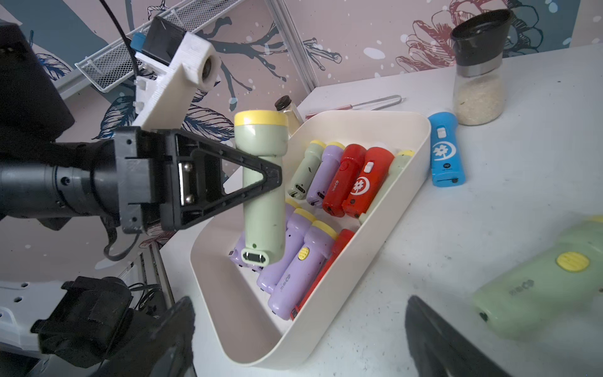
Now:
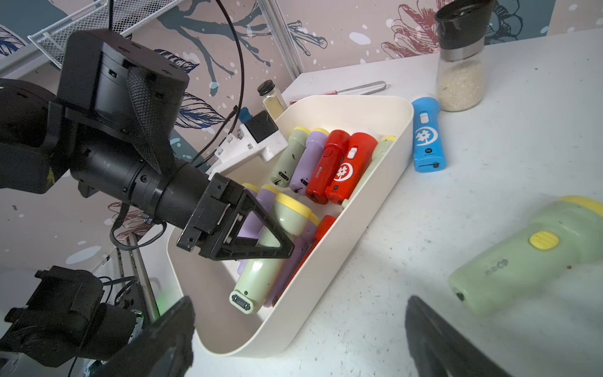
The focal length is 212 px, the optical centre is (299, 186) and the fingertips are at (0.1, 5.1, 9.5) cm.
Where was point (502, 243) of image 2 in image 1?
[528, 262]
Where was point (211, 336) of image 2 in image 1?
[233, 345]
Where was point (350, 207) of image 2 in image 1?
[369, 222]
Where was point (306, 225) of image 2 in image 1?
[323, 238]
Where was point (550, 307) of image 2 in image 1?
[582, 332]
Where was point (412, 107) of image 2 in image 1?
[429, 122]
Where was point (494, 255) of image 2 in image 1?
[519, 274]
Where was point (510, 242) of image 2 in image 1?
[536, 262]
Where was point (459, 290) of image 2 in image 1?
[482, 310]
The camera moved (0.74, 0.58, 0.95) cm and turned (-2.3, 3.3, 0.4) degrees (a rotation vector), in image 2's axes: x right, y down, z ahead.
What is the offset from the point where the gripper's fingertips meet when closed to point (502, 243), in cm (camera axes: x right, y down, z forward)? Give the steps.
Same point in image 1: (528, 262)
Lens distortion: small
With the camera's turn undone = (528, 262) rotated by (2.3, -3.3, -0.4) degrees = (501, 247)
Parallax in y = 247 - 243 = 4 px, too small to triangulate
Depth by eye ≈ 18.1 cm
Right of the camera ≈ 17.4 cm
Down from the camera ≈ 4.6 cm
From the fingertips = (right, down, depth) - fingertips = (17.4, 4.6, 18.1) - (0.1, 5.1, 9.5) = (17.3, -0.5, 8.6) cm
Between the fingers? no
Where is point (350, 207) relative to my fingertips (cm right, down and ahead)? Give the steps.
Same point in image 1: (369, 222)
Lens distortion: small
With the camera's turn undone = (369, 222) rotated by (2.3, -3.3, -0.4) degrees = (356, 212)
Parallax in x = 356 - 350 = 6 px, too small to triangulate
Depth by eye ≈ 22.4 cm
Right of the camera = (x - centre x) * depth / focal length = (350 - 299) * 22.4 / 212 = 5.4 cm
Down from the camera = (y - centre y) * depth / focal length = (207 - 186) * 22.4 / 212 = 2.2 cm
From the fingertips = (right, down, depth) - fingertips = (5.4, 2.2, 22.4) - (0.1, 5.1, 9.5) = (5.3, -2.9, 12.9) cm
Between the fingers? no
